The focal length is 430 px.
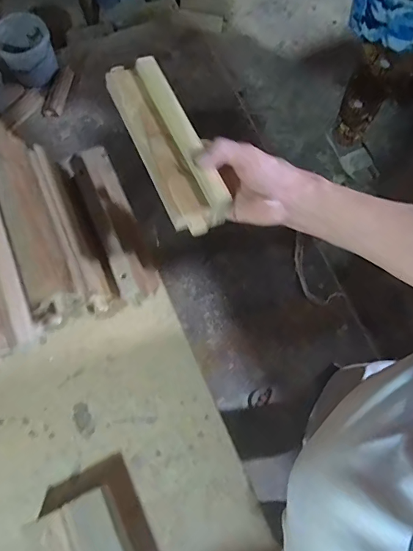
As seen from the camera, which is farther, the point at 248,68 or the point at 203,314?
the point at 248,68

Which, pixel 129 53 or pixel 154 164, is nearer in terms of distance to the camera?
pixel 154 164

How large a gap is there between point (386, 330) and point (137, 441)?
42.40 inches

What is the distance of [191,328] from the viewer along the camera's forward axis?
1.404 m

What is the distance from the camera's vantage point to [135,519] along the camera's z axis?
1.675ft

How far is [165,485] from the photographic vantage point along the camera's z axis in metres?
0.523

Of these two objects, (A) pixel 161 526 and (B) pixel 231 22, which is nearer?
(A) pixel 161 526

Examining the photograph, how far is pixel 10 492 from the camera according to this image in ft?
1.700

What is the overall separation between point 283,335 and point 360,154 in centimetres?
72.1

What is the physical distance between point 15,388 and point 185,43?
1.636 meters

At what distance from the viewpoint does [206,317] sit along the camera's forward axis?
142.8 centimetres

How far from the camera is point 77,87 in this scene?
1.735m

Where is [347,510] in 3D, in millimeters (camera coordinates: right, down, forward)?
(97, 162, 299)

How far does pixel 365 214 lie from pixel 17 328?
14.03 inches

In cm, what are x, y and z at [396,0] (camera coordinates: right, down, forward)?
(39.4, -57.0, 90.0)

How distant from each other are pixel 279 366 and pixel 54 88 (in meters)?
1.329

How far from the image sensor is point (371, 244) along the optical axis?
443mm

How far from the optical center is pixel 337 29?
180.8cm

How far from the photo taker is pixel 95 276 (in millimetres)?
528

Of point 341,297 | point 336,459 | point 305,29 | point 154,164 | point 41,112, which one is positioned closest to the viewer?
point 336,459

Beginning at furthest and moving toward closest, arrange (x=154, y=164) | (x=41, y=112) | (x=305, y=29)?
1. (x=305, y=29)
2. (x=41, y=112)
3. (x=154, y=164)

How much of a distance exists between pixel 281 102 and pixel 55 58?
2.919ft

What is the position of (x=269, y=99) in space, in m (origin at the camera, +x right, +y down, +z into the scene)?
(0.249, -0.700, 1.724)
